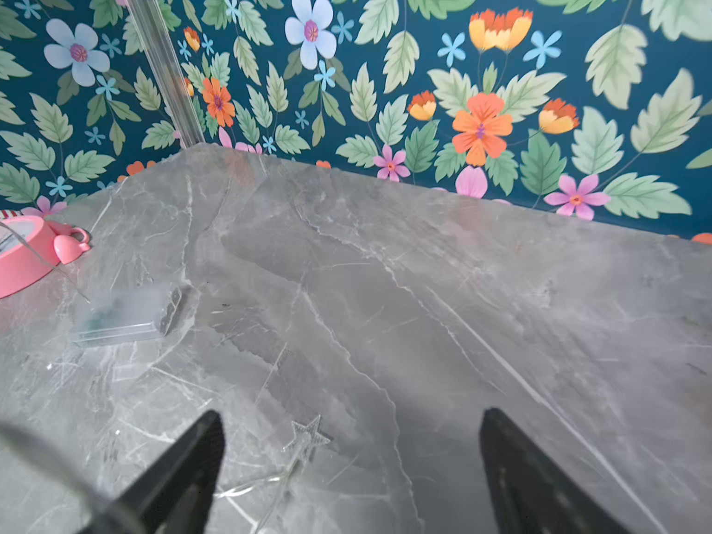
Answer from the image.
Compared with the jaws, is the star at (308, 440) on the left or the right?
Left, as far as I can tell.
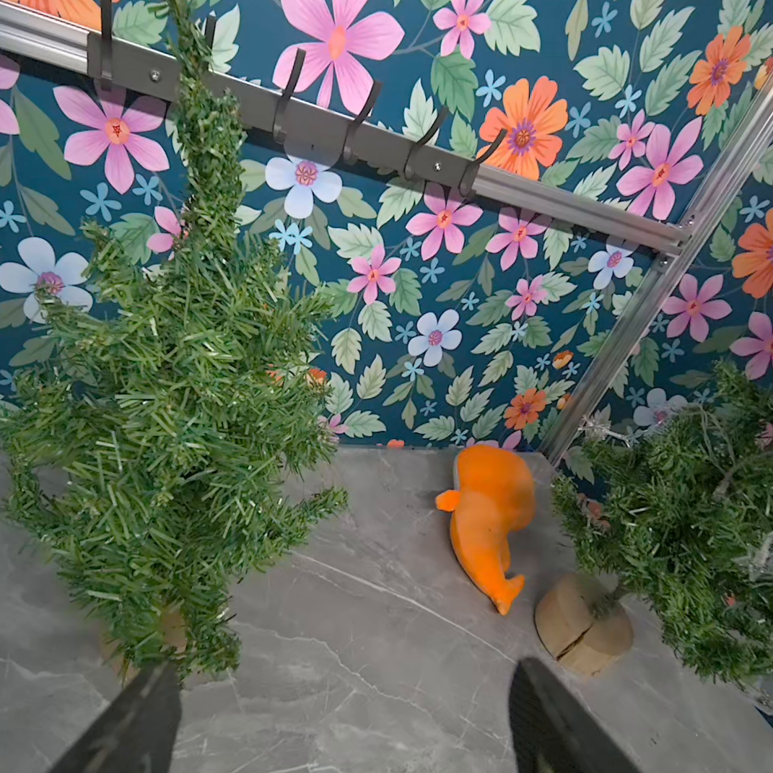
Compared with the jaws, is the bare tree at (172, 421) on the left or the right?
Left, as far as I can tell.
